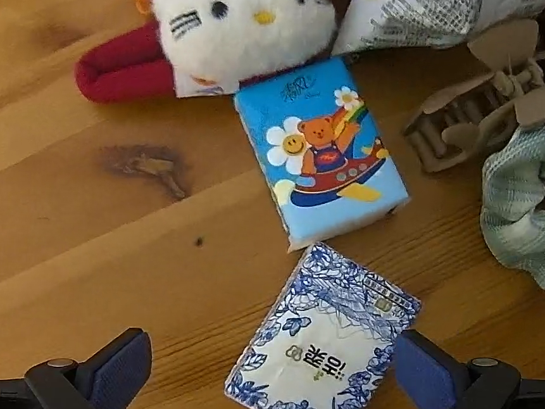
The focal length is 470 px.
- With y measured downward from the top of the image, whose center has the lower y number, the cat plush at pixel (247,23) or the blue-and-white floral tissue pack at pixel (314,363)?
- The cat plush.
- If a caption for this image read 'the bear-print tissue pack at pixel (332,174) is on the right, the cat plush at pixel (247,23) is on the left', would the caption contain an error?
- No.
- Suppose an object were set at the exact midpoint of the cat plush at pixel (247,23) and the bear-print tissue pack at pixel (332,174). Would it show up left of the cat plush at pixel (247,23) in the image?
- No.
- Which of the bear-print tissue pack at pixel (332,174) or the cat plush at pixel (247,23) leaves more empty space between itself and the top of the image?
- The bear-print tissue pack.
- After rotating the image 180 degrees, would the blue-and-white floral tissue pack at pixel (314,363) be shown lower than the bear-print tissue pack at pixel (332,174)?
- No.
